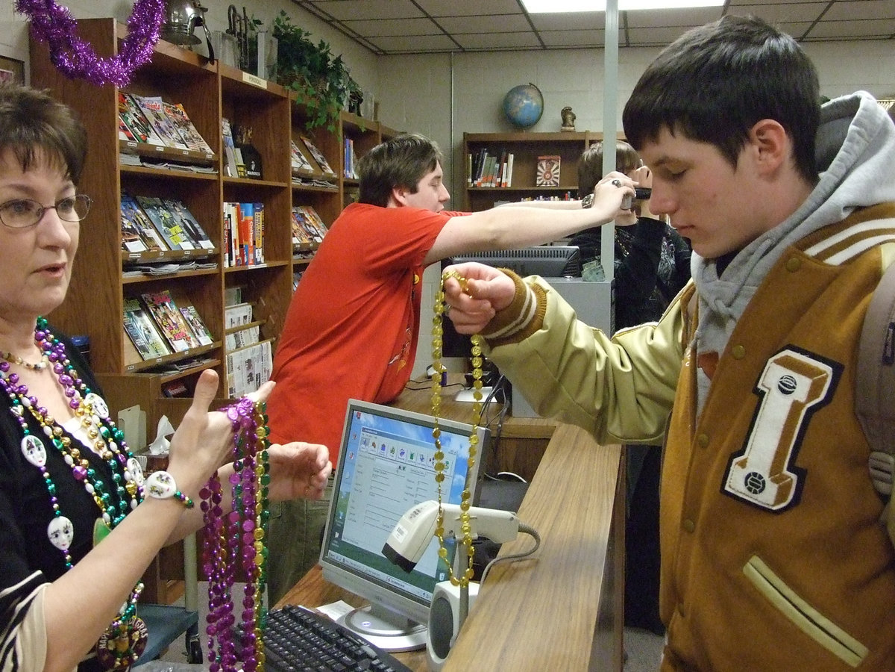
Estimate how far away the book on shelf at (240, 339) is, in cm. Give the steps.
Edges: (225, 343), (260, 332)
Physical size ≈ 20.4 cm
Size in the image = √((260 - 225)² + (343 - 332)²) = 37 px
Focal length ≈ 810 px
Distance = focal length · physical size / size in the image = 810 · 20.4 / 37 = 446.6 cm
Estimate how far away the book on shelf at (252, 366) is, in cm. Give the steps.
Edges: (270, 342), (229, 397)
Physical size ≈ 38.2 cm
Size in the image = √((270 - 229)² + (397 - 342)²) = 69 px
Distance = focal length · physical size / size in the image = 810 · 38.2 / 69 = 448.4 cm
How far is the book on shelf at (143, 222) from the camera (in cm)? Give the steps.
Edges: (121, 195), (163, 251)
Physical size ≈ 29.4 cm
Size in the image = √((163 - 121)² + (251 - 195)²) = 70 px
Distance = focal length · physical size / size in the image = 810 · 29.4 / 70 = 340.2 cm
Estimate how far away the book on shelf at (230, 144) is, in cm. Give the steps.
Edges: (226, 118), (232, 177)
Physical size ≈ 30.4 cm
Size in the image = √((232 - 226)² + (177 - 118)²) = 59 px
Distance = focal length · physical size / size in the image = 810 · 30.4 / 59 = 417.4 cm
